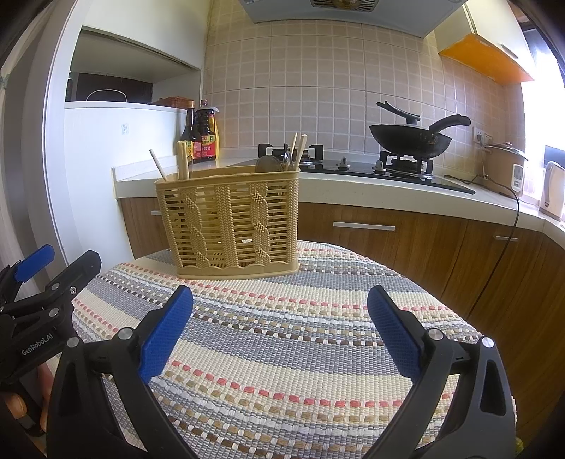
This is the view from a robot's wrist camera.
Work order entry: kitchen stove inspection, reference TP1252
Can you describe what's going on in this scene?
This is a kitchen with wooden cabinets, a pale counter and a tiled wall behind a gas stove. A basket stands on a striped woven mat in the foreground, with bottles on the counter behind it and a rice-cooker-like appliance to the right. Black gripper fingers reach in from the bottom of the view.
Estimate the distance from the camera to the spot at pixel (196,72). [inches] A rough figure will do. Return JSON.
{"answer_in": 33}
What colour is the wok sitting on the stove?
The wok is black.
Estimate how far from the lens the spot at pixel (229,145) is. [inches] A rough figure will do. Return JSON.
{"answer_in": 40}
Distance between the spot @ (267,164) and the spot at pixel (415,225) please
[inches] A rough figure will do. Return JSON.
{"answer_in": 15}
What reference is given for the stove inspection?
TP1252
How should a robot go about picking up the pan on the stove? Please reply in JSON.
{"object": "pan on the stove", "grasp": "hold the long handle firmly", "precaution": "check that the burner is off and the pan is cool", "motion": "lift straight up and keep it level"}
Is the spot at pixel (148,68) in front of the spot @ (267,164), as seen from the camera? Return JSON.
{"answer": false}
